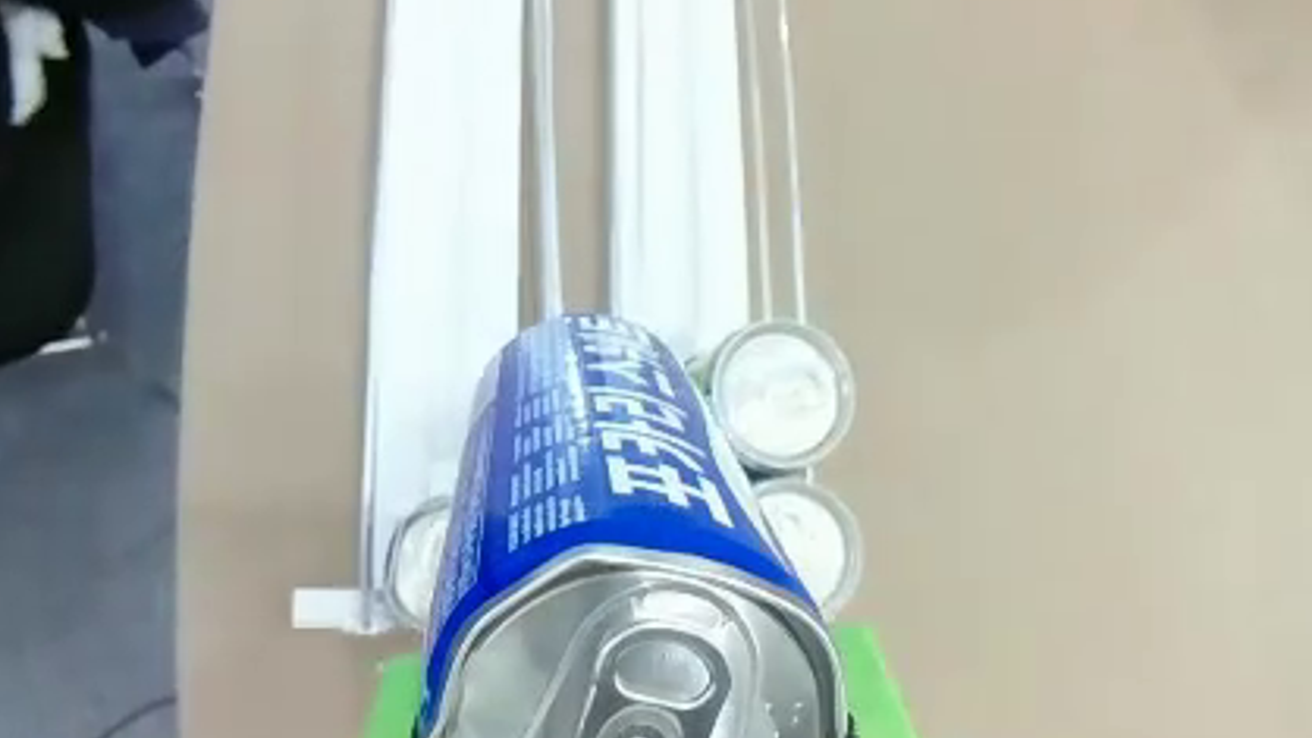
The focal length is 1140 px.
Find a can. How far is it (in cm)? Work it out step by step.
Position in the image: (783, 381)
Edges: (750, 325), (817, 460)
Size in pixels = √((817 − 750)² + (460 − 325)²) = 151 px
Actual size ≈ 5.5 cm
Distance from the camera = focal length × actual size / size in pixels = 1140 × 5.5 / 151 = 41.5 cm
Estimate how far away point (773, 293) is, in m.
0.569
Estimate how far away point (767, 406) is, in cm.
40.5
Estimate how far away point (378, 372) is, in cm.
52.6
